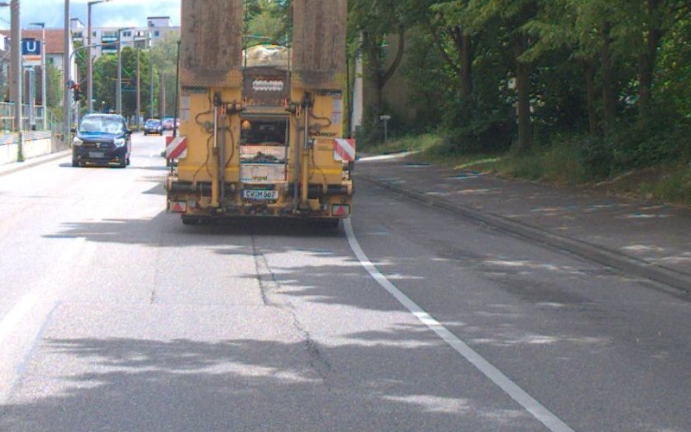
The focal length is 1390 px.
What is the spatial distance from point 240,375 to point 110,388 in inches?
33.9

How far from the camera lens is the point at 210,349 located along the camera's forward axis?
9402mm

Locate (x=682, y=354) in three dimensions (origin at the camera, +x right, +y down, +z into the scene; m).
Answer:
(2.27, 0.89, 9.72)

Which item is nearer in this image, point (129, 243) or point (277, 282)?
point (277, 282)

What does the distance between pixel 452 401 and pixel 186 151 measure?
35.7 ft

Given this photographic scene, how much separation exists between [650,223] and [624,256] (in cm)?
376

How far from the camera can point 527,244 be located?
18468 mm

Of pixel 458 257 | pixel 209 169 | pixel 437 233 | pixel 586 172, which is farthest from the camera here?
pixel 586 172

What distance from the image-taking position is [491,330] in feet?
34.5

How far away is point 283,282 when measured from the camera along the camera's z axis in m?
13.3

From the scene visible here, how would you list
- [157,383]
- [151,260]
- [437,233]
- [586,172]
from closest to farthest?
1. [157,383]
2. [151,260]
3. [437,233]
4. [586,172]

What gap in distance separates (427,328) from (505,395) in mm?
2568

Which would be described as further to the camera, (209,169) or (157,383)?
(209,169)

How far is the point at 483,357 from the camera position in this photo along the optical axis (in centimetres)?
946

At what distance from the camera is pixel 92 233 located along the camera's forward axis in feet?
60.2

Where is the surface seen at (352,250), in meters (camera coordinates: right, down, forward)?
(0.09, 0.39, 17.05)

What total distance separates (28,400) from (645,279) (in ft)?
27.9

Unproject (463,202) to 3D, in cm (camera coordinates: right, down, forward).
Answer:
(212, -25, 2561)

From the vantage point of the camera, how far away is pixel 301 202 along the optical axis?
18.4 metres

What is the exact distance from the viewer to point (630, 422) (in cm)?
749

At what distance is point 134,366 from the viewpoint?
28.5ft

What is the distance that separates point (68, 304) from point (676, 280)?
6317mm

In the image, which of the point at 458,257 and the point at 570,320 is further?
the point at 458,257
